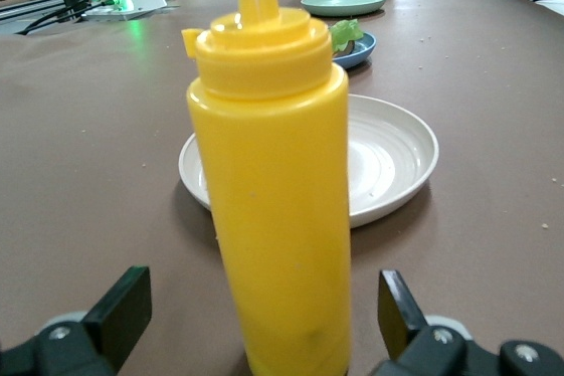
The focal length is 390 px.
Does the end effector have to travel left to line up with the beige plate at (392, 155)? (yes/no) no
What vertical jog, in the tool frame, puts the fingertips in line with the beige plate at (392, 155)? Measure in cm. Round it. Move 3 cm up.
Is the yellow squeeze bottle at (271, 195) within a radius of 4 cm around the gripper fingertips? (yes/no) no
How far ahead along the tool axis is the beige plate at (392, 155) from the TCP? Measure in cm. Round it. It's 15 cm.
